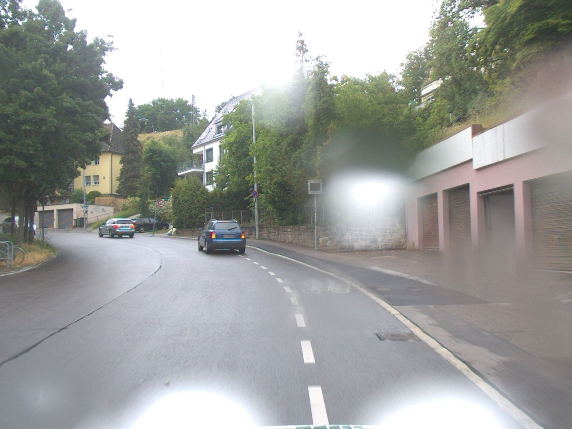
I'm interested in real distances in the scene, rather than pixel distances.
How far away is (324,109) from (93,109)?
35.2ft

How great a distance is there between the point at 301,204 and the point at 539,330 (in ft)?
73.9

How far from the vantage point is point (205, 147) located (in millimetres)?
75917

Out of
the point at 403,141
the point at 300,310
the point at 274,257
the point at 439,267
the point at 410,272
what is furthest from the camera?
the point at 403,141

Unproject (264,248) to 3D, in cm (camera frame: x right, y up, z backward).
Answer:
(-103, -155, -2784)

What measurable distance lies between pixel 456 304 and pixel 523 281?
3638 mm

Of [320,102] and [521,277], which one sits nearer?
[521,277]

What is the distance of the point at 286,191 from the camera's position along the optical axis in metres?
30.6

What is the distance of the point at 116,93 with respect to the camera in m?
27.0

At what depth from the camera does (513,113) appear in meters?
18.6

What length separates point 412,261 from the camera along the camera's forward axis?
1875 cm

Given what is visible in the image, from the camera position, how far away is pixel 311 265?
19.1 meters

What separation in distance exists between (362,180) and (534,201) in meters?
13.0

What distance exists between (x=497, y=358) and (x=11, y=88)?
859 inches

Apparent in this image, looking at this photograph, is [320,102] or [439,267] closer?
[439,267]

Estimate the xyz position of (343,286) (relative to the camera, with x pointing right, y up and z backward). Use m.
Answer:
(1.31, -1.57, -13.16)

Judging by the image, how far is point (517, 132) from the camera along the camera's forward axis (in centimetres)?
1580

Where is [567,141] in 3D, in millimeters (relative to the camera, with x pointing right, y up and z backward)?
(6753, 1661, -13535)

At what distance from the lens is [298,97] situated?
32.6 meters

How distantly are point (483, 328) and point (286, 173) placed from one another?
2119 cm

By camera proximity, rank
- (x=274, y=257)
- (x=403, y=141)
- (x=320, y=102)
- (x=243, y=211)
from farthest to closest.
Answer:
(x=243, y=211)
(x=320, y=102)
(x=403, y=141)
(x=274, y=257)

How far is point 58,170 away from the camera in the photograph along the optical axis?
93.3ft
